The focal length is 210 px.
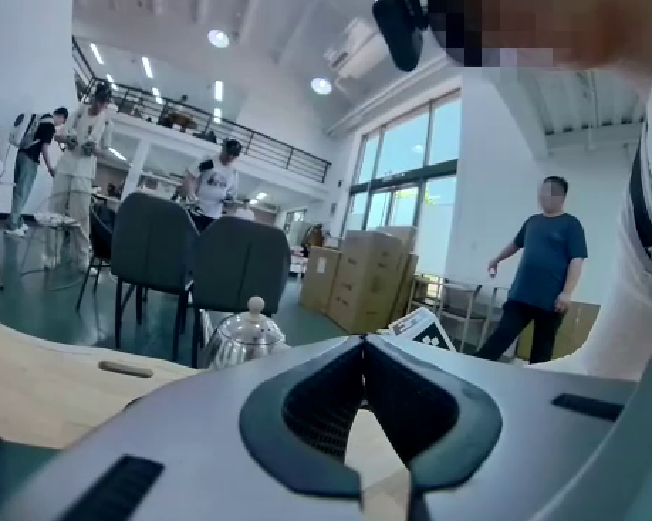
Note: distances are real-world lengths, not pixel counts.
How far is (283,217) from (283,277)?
591.6 centimetres

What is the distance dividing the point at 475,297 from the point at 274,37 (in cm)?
682.9

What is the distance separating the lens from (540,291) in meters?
1.131

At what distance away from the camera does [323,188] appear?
6064mm

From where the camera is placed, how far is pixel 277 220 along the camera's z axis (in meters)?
6.714

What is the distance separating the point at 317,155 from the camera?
19.605ft

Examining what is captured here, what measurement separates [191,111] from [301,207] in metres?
4.382

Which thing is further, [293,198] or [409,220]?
[293,198]

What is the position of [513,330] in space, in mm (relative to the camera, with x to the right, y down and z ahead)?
(1385, 585, 1257)

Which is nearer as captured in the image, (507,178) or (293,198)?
(507,178)

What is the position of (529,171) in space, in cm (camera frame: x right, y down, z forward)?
(257.3, -107.3, 185.7)

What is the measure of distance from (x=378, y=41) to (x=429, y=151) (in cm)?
257.8

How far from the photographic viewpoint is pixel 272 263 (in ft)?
3.087

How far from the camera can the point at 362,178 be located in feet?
17.547

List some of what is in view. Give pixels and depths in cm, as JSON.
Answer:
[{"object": "kettle", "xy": [246, 339], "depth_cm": 28.9}]

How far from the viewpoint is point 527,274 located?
122.5 cm

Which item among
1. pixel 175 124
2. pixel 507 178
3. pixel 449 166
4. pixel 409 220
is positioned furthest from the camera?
pixel 175 124

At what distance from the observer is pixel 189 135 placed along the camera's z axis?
4.441m
